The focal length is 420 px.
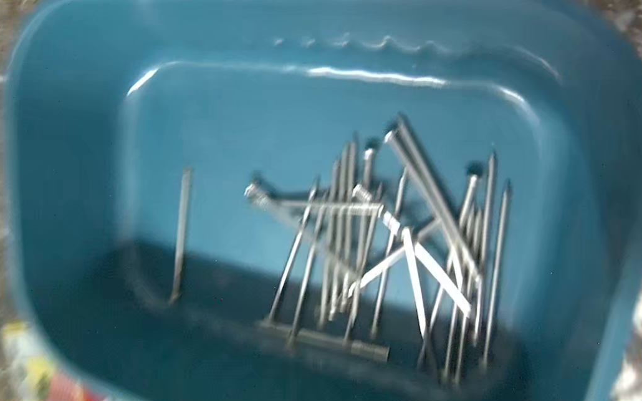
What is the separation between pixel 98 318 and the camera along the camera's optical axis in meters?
0.223

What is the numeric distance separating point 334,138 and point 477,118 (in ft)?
0.205

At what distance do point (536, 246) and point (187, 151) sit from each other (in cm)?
17.6

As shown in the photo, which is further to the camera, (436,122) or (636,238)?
(436,122)

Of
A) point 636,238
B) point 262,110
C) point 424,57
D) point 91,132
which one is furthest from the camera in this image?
point 91,132

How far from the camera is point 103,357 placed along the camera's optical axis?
0.654 ft

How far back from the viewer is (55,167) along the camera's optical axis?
217mm

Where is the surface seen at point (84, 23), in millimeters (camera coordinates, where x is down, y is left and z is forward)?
(-75, 109, 191)

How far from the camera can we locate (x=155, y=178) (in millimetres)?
238

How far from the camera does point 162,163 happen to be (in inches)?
9.24

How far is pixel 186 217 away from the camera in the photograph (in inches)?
9.20

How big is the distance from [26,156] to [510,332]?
0.791ft

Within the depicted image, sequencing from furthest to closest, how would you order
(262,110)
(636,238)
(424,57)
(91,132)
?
1. (91,132)
2. (262,110)
3. (424,57)
4. (636,238)

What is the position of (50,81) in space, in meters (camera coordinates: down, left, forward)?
(-0.055, 0.135, 0.204)

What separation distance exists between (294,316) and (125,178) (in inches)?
4.97

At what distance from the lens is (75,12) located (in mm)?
180

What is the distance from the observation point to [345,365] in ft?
0.677

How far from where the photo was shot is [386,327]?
0.661 feet

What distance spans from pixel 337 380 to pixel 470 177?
0.108m

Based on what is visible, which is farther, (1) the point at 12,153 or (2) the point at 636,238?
(1) the point at 12,153

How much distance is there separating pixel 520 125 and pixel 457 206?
3.9 cm

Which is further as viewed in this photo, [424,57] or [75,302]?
[75,302]

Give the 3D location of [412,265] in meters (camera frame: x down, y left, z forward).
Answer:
(0.029, -0.042, 0.194)
